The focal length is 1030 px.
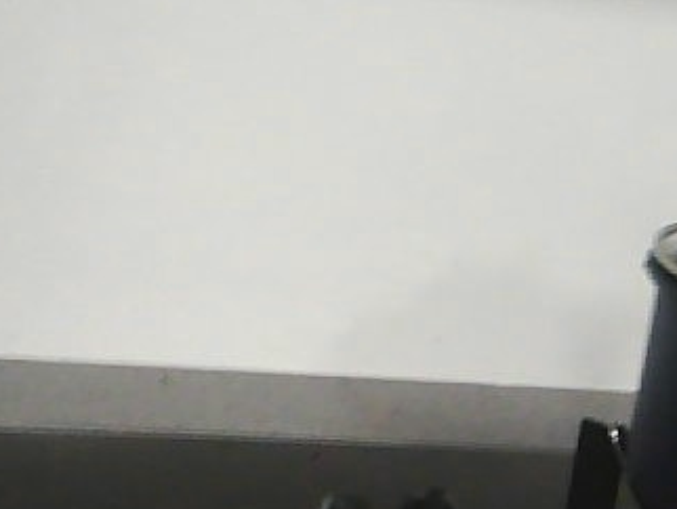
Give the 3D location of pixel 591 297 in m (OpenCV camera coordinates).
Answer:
(0.149, 0.025, 0.602)

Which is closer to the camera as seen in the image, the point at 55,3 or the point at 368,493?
the point at 368,493

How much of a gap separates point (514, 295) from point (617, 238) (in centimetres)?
6.8

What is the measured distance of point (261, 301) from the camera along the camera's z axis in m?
0.580

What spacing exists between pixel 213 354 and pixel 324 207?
105 mm

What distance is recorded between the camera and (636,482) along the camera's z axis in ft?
1.152

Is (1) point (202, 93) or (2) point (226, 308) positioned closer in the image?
(1) point (202, 93)

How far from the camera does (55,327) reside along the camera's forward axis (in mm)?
569

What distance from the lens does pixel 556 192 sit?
1.904ft

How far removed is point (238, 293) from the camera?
0.577 metres

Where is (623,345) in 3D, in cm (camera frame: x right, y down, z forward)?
(17.1, 5.5, 61.4)

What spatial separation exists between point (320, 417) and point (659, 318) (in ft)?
0.788

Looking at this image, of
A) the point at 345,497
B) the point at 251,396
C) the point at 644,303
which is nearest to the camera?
the point at 345,497

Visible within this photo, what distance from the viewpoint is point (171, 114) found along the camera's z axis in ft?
1.782

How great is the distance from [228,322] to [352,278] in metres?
0.073

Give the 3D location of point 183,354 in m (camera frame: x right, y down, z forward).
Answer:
(-0.086, 0.056, 0.583)

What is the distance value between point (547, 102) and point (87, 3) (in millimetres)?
245

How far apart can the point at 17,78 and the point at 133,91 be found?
0.182 feet

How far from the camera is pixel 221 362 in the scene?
58.8 cm

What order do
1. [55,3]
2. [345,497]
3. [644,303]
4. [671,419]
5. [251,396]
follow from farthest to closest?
[644,303], [251,396], [55,3], [345,497], [671,419]

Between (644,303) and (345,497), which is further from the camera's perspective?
(644,303)

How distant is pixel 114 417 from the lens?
0.513 meters

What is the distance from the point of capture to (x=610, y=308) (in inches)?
23.82
